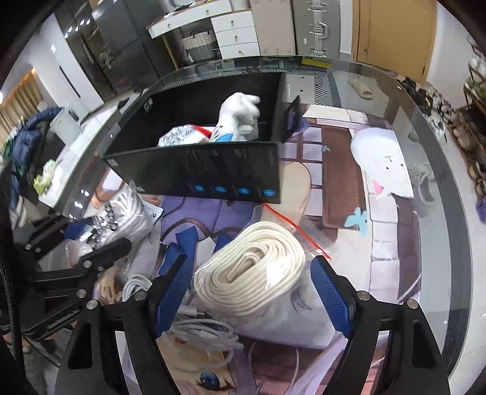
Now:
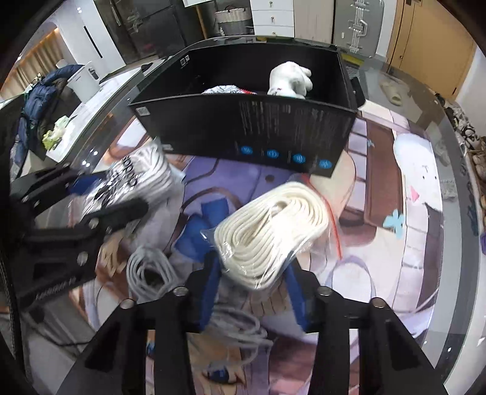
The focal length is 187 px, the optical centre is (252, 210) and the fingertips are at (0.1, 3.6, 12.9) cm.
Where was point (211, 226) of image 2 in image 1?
[185, 251]
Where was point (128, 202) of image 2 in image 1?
[113, 243]
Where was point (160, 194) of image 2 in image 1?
[140, 232]
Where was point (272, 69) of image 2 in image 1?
[222, 102]
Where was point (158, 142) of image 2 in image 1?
[133, 185]
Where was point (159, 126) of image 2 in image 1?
[130, 174]
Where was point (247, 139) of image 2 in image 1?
[195, 179]
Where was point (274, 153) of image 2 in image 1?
[221, 188]
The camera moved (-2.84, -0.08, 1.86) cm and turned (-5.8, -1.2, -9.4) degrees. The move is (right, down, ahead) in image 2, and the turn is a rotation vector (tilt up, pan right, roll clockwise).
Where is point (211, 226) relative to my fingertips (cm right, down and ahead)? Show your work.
In image 1: (185, 251)
Lens distortion: too large to triangulate
Depth by eye ~ 14.3 cm
Right of the camera = (x - centre x) * depth / focal length = (211 - 252) * 14.3 / 187 = -3.1 cm
Down from the camera = (y - centre y) * depth / focal length = (226 - 210) * 14.3 / 187 = 1.2 cm
Offset = (right, down, depth) - fingertips = (-3.1, 1.2, 14.3) - (0.1, 3.6, 12.9) = (-3.2, -2.4, 1.4) cm
Between the fingers? no
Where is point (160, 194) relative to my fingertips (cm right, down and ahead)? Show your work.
In image 1: (140, 232)
Lens distortion: too large to triangulate
Depth by eye ~ 12.7 cm
Right of the camera ~ -6.8 cm
Down from the camera ~ -1.2 cm
Offset = (right, down, depth) - fingertips = (-6.8, -1.2, 12.7) - (0.1, 3.6, 12.9) = (-6.9, -4.8, -0.2) cm
Between the fingers? no
